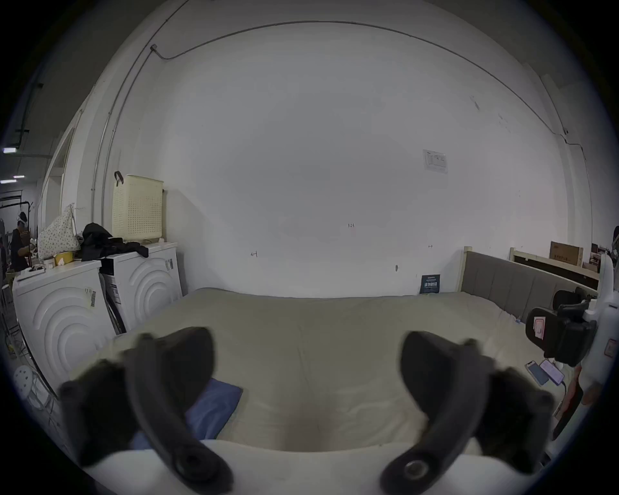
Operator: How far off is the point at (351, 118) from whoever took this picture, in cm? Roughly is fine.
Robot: 104 cm
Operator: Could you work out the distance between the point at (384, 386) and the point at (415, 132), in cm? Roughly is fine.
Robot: 152 cm
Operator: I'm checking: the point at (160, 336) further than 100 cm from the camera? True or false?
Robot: false
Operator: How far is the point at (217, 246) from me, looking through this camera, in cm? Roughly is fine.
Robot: 121 cm
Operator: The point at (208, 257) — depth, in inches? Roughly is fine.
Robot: 48 in
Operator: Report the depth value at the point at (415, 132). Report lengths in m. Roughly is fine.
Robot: 1.03 m
